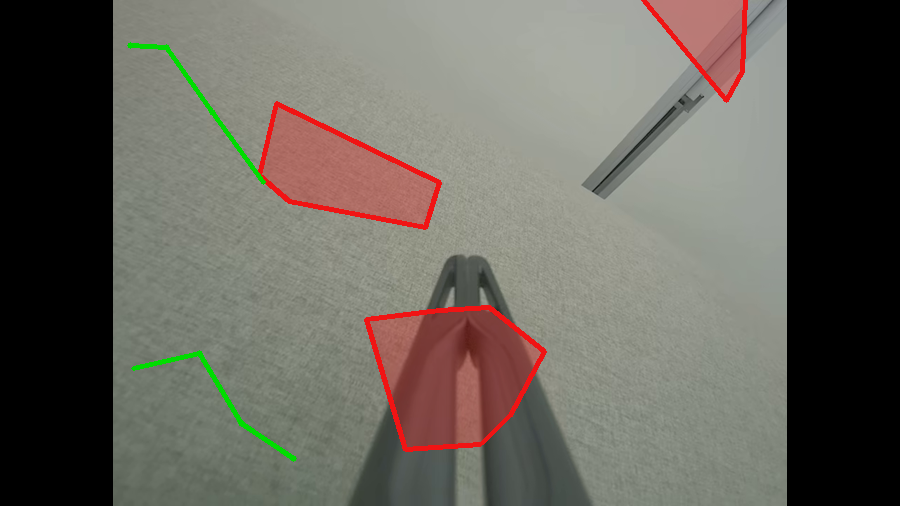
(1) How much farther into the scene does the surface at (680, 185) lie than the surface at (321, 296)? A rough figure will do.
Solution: 501 mm
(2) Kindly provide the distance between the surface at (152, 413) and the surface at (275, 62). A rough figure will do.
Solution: 263 mm
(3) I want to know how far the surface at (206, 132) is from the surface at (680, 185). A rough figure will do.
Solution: 767 mm
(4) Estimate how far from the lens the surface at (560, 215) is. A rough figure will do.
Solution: 306 mm
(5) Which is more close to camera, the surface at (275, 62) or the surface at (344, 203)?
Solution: the surface at (344, 203)
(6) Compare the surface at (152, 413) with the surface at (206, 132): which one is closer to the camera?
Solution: the surface at (152, 413)
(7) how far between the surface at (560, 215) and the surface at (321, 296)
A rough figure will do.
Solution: 222 mm
